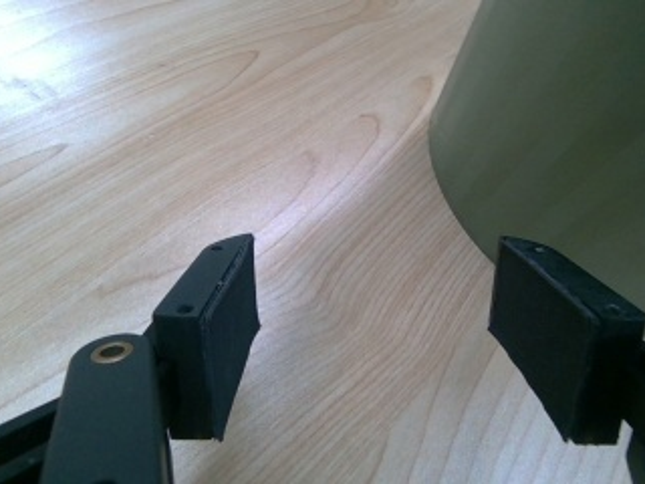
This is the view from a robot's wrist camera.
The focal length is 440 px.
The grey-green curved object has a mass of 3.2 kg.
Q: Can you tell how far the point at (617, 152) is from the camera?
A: 12.0 centimeters
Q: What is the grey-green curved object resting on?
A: The grey-green curved object is resting on a light wooden surface.
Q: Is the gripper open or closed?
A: Open
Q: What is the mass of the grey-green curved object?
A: 3.2 kg
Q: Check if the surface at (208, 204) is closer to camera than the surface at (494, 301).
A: no
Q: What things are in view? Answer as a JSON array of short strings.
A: ["wooden surface with visible grain", "black gripper with two fingers", "grey-green object with a curved side"]
